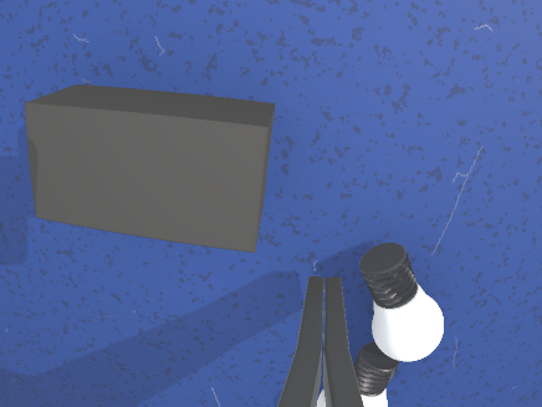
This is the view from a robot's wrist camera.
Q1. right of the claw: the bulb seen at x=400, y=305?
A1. Yes

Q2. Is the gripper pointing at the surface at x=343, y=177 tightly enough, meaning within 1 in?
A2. No

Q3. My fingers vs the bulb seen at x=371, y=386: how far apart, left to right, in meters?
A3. 0.019 right

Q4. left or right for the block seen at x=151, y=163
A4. left

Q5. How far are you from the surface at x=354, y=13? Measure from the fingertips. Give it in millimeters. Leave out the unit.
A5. 94

